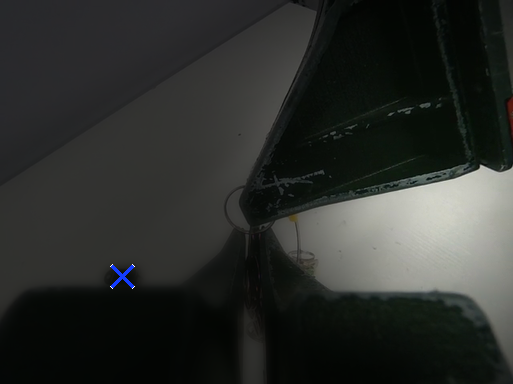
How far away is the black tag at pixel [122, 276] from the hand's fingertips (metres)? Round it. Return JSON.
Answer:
{"result_m": 0.32}
